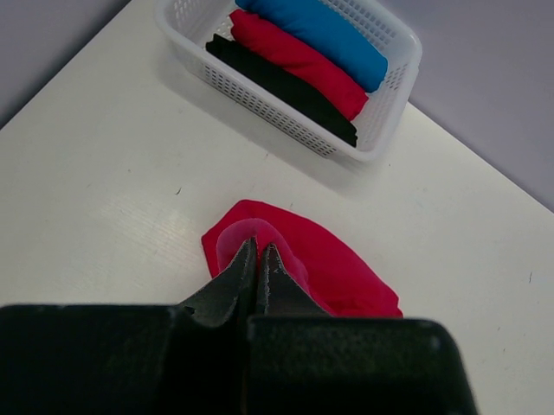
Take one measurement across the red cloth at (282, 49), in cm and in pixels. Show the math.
Physical span: about 24.4 cm
Opposite edges: (231, 13), (362, 106)
Apparent span = sqrt((362 - 231)^2 + (106 - 13)^2) = 161 px
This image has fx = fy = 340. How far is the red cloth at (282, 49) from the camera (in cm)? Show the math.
Depth = focal length * physical span / apparent span = 340 * 24.4 / 161 = 51.5 cm
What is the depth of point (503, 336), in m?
0.596
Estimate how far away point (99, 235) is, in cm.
42.7
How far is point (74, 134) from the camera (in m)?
0.445
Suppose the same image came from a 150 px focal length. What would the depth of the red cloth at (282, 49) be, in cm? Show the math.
Depth = focal length * physical span / apparent span = 150 * 24.4 / 161 = 22.7 cm
